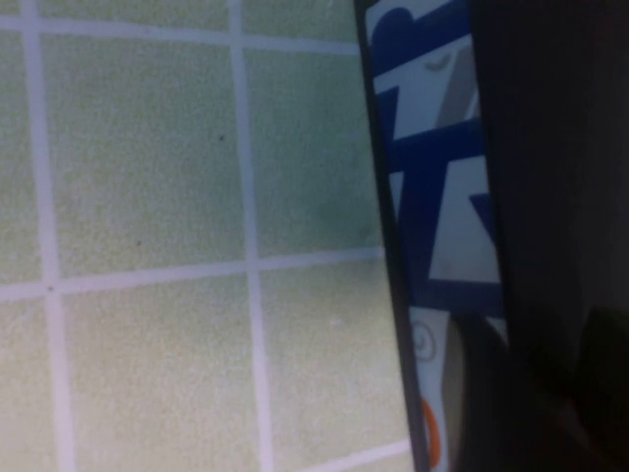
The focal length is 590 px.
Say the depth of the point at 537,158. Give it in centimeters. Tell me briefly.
Roughly 12.2 cm.
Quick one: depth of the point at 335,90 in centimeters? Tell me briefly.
Depth: 14.4 cm.
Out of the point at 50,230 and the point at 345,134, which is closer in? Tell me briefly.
I'd say the point at 50,230.
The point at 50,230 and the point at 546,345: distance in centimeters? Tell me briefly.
My estimate is 9.7 cm.
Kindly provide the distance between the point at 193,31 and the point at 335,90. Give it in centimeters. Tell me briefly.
Roughly 3.6 cm in a straight line.
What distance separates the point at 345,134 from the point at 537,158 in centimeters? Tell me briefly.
About 4.5 cm.
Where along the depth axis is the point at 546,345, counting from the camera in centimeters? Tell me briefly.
The point at 546,345 sits about 11.5 cm away.
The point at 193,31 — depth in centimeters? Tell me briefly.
I'd say 12.8 cm.
